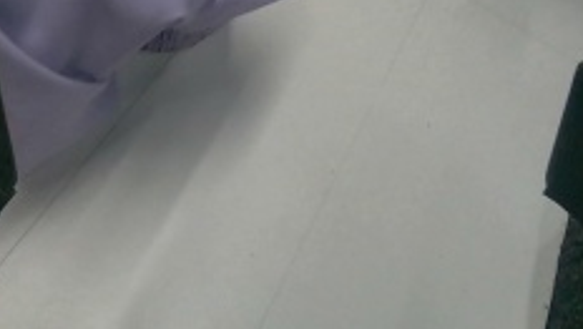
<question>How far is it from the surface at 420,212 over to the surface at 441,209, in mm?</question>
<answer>Roughly 11 mm.</answer>
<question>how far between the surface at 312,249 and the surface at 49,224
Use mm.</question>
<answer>Roughly 104 mm.</answer>
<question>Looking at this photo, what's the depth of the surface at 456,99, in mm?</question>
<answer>Roughly 288 mm.</answer>
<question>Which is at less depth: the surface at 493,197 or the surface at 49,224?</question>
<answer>The surface at 49,224.</answer>
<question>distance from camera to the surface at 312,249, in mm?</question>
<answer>Roughly 228 mm.</answer>
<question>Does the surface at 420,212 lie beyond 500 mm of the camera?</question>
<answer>No.</answer>
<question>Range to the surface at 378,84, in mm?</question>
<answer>Roughly 276 mm.</answer>
